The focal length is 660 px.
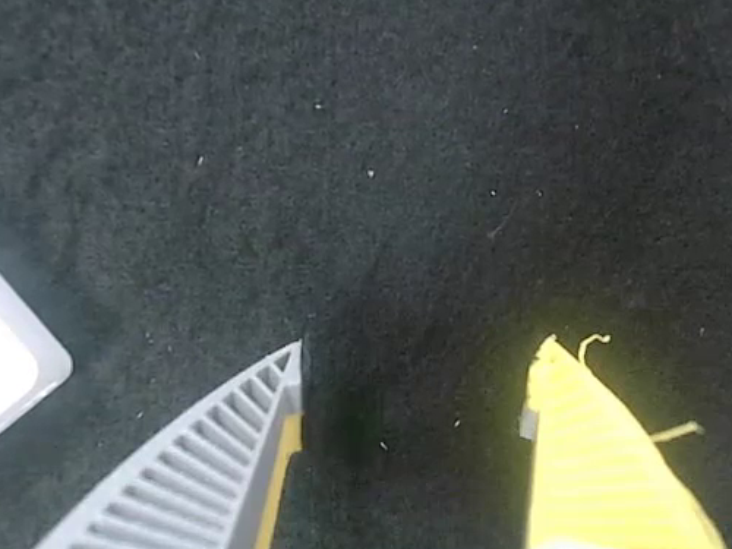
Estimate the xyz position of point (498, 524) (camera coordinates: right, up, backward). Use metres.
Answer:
(0.029, -0.055, -0.147)

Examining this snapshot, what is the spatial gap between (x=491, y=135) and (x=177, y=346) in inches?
3.31

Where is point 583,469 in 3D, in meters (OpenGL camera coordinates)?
(0.032, -0.029, -0.098)

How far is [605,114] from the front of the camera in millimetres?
155

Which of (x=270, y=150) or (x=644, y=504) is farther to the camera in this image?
(x=270, y=150)

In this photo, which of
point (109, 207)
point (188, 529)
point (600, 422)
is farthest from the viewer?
point (109, 207)

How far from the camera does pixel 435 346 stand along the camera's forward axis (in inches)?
5.83

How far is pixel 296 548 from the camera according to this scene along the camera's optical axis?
0.468ft

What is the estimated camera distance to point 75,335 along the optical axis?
141 millimetres

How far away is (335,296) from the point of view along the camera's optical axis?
14.7cm

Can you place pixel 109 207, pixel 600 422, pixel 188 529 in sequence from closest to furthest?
pixel 188 529, pixel 600 422, pixel 109 207

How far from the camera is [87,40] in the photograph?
144mm

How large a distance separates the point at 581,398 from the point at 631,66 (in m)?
0.09

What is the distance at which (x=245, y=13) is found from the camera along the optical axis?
0.15 metres

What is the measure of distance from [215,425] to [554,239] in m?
0.09

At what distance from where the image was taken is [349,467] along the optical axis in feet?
0.47

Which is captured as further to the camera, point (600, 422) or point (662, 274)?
point (662, 274)

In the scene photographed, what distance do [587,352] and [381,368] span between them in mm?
47

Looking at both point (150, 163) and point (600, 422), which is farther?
point (150, 163)

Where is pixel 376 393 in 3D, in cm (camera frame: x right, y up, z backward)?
(0.2, -2.6, -14.6)

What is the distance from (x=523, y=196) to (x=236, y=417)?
0.270ft

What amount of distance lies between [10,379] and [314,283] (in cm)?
6.0

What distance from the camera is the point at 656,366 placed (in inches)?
6.00
